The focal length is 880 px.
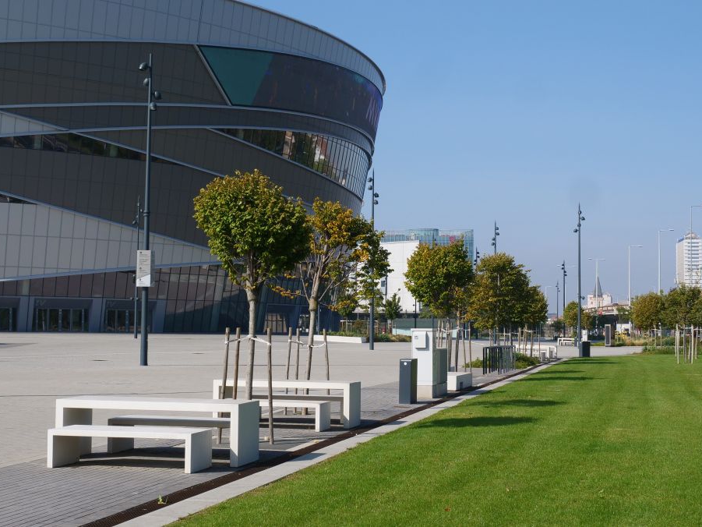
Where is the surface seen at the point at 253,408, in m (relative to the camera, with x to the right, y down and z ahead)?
(-1.31, 1.95, 11.94)

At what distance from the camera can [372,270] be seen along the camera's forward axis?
82.7 ft

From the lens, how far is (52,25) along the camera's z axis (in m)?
65.8

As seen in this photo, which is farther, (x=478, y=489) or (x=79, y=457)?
(x=79, y=457)

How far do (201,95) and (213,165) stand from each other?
5.94m

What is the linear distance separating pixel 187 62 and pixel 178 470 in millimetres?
63155

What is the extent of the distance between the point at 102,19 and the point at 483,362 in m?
46.7

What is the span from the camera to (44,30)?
65.5 m

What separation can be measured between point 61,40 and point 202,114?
1220 cm

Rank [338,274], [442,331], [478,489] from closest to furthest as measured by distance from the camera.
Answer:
[478,489], [338,274], [442,331]

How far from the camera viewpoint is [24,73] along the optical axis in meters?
65.5

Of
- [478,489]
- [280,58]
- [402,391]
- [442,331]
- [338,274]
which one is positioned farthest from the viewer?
[280,58]

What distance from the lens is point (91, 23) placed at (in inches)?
2636

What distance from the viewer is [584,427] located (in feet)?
49.9

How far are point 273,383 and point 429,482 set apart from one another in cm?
642

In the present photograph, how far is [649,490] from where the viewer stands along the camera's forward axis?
953 centimetres

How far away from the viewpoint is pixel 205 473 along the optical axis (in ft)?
36.1

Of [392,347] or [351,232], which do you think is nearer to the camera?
[351,232]

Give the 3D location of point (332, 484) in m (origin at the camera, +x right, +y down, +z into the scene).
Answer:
(-0.21, 2.45, 9.79)

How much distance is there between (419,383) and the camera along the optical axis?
2192 centimetres

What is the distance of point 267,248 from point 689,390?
15.3m

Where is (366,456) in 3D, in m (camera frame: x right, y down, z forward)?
(0.21, 2.58, 11.83)
